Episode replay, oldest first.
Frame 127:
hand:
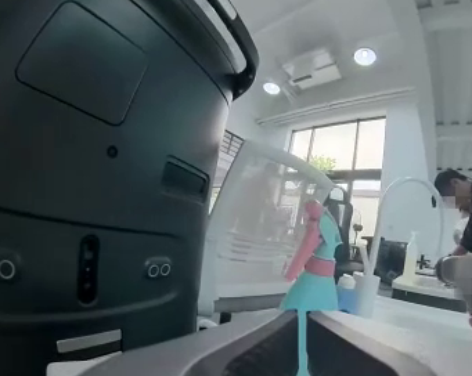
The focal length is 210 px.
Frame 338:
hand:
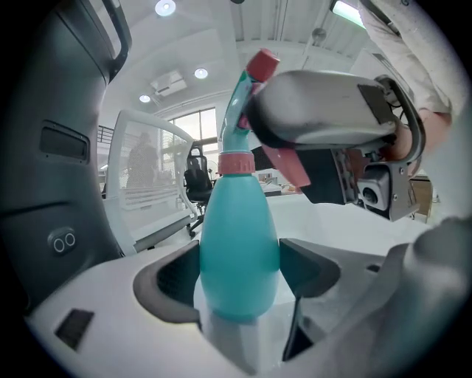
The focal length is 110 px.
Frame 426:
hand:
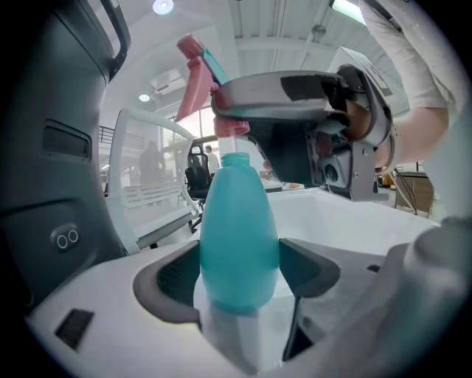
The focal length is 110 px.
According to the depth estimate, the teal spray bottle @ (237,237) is 3.3in from the camera.
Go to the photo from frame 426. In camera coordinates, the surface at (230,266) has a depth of 3.1in.
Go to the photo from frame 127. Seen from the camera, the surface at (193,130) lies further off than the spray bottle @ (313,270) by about 8.3in.
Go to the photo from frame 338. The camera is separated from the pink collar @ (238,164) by 3.7in.
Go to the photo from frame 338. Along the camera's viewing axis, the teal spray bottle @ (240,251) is 3.2in out.
